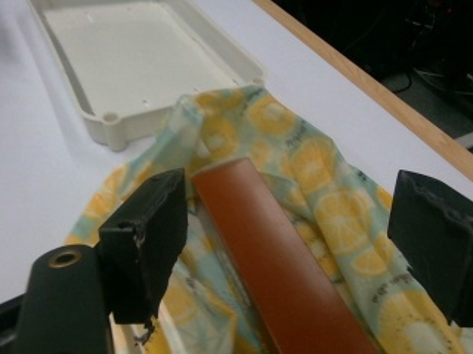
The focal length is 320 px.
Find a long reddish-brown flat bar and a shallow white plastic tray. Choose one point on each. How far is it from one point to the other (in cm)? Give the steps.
Long reddish-brown flat bar: pixel (275, 258), depth ≈ 20.3 cm
Shallow white plastic tray: pixel (104, 117), depth ≈ 28.8 cm
Difference across the image ≈ 18.2 cm
Depth difference = 28.8 - 20.3 = 8.5 cm
Distance = √(difference across the image² + depth difference²) = √(18.2² + 8.5²) = 20.1 cm
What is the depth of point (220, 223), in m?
0.215
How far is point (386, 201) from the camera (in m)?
0.284
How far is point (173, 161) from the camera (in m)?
0.226
